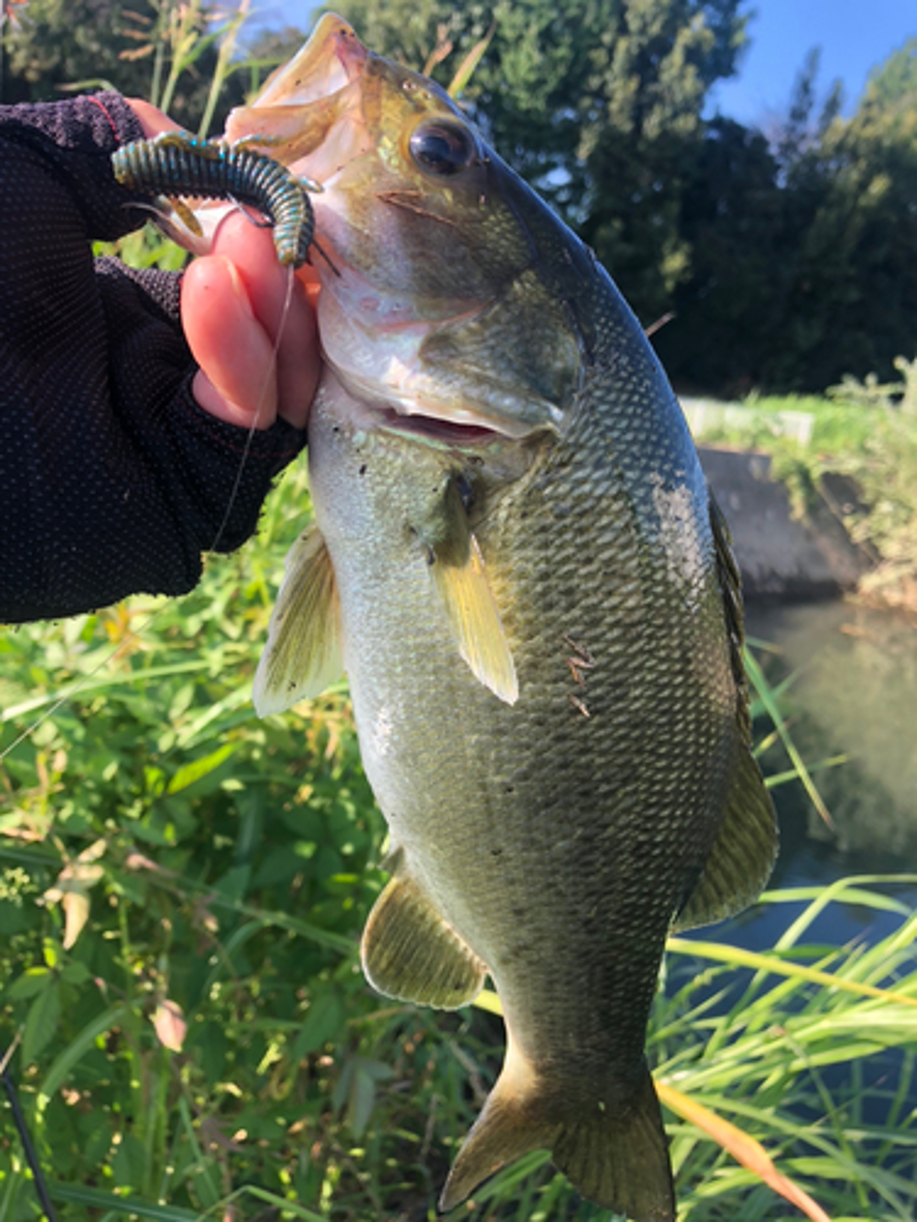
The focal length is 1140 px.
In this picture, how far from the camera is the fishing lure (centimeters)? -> ~27 cm
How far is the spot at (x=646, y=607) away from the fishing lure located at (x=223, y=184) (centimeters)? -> ~16 cm
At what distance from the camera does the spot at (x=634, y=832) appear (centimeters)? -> ~34 cm
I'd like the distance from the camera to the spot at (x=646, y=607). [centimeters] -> ~33 cm
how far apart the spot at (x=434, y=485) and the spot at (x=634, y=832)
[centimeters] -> ~12 cm
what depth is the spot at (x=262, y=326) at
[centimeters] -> ~30 cm
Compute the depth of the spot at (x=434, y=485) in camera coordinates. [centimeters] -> ~32 cm
